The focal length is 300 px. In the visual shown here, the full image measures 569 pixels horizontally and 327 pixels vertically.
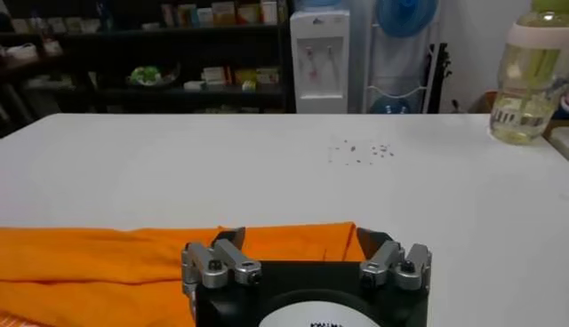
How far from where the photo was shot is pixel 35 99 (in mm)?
2525

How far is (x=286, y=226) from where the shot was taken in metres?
0.398

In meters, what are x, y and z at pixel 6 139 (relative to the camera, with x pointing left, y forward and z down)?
(0.697, 0.725, -0.066)

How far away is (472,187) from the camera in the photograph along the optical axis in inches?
16.91

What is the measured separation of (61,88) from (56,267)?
2425 millimetres

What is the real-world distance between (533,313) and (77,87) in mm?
2722

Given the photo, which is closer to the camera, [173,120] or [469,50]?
[173,120]

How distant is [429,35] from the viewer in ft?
5.377

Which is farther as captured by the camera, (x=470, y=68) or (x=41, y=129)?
(x=470, y=68)

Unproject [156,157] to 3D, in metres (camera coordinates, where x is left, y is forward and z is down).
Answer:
(0.260, 0.584, -0.018)

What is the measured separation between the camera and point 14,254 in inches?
15.64

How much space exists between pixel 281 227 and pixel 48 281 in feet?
0.957

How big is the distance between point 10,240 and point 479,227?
64.4 centimetres

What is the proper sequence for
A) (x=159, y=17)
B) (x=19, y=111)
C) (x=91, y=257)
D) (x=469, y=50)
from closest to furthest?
(x=91, y=257) → (x=469, y=50) → (x=159, y=17) → (x=19, y=111)

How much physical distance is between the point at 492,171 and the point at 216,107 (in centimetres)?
188.4

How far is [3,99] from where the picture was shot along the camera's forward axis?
7.620ft

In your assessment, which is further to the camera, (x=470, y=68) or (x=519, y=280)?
(x=470, y=68)

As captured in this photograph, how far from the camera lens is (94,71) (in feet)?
7.073

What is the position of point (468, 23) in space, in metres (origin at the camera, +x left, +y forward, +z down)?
(-0.983, 1.589, -0.779)

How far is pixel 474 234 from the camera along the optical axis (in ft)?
1.182

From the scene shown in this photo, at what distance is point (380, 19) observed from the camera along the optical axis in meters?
1.397

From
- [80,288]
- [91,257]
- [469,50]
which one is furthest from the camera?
[469,50]

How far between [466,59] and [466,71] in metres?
0.069
